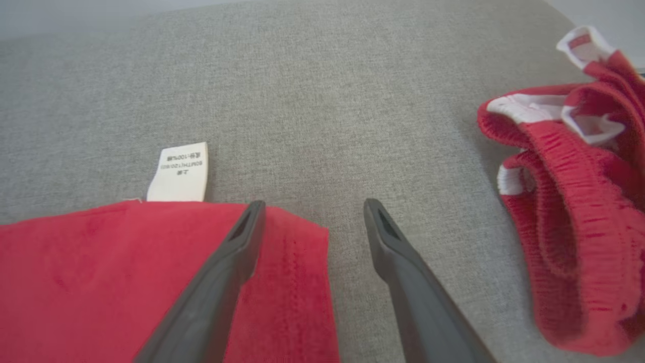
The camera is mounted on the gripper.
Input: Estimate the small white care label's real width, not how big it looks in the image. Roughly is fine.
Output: 0.03 m
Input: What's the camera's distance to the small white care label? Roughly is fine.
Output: 0.12 m
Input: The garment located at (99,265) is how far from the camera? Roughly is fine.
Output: 0.12 m
